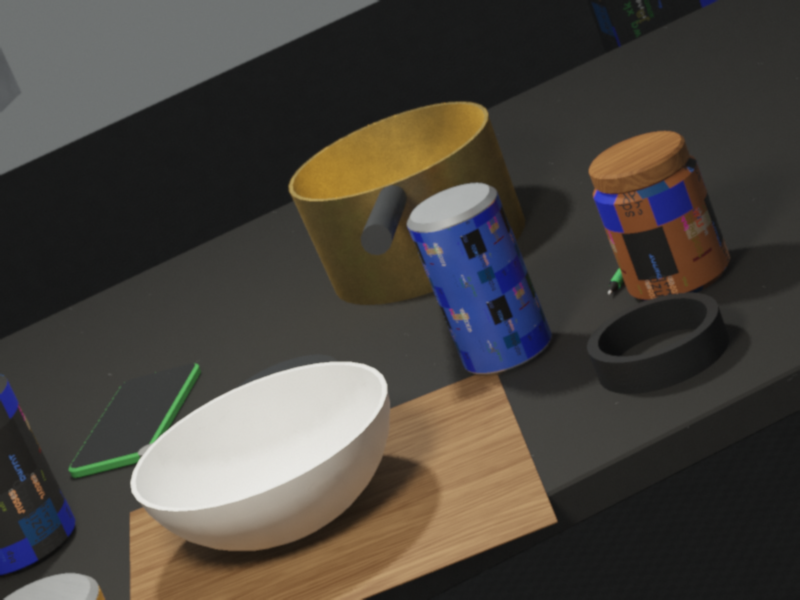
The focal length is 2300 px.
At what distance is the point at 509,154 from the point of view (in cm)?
201.3

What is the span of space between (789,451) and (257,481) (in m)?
1.689

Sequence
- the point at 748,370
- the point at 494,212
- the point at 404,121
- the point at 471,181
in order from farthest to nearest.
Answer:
1. the point at 404,121
2. the point at 471,181
3. the point at 494,212
4. the point at 748,370

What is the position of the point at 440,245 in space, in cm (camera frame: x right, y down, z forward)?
(2.8, -3.7, 156.1)

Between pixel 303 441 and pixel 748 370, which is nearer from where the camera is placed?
pixel 748 370

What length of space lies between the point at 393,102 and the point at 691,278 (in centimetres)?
372.7

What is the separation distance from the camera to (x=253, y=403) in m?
1.583

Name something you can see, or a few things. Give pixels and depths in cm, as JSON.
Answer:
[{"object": "can", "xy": [480, 279], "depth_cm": 156.8}, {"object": "bowl", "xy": [266, 454], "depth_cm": 157.6}]

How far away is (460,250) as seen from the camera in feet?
5.116

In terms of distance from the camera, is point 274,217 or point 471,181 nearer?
point 471,181

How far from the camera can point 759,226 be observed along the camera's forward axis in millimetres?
1668

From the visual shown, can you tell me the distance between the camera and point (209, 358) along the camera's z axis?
1.837m

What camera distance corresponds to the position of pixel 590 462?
4.701 feet

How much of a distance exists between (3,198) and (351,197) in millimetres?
4143

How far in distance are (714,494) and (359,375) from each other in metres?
1.638

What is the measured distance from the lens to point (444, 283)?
157.7cm

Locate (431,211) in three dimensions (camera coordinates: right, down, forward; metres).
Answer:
(0.022, -0.061, 1.580)

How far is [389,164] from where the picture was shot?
192.0 centimetres
